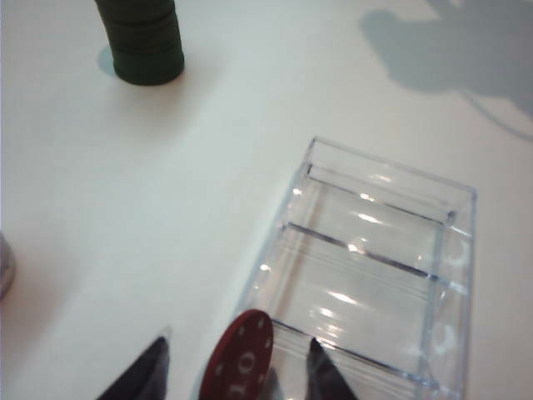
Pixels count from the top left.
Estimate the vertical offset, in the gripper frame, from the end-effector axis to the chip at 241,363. down: 0.020 m
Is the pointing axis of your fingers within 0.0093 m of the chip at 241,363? no
